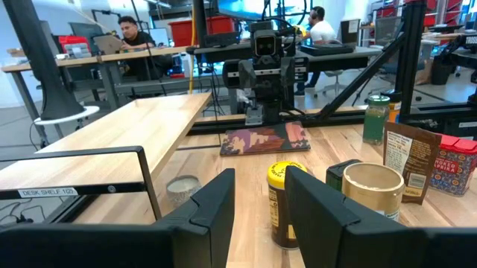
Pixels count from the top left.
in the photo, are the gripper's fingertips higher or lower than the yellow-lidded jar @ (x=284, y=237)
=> higher
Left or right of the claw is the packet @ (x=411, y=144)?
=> right
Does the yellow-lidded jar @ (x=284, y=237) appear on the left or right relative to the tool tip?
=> right
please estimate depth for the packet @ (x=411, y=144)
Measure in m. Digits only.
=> 0.340
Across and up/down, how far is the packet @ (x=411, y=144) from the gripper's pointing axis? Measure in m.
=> 0.232 right, 0.071 down
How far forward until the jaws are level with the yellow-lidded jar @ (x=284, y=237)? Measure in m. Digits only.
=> 0.153
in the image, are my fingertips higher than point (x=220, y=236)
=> yes
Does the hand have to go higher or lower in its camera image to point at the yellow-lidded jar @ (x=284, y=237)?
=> down
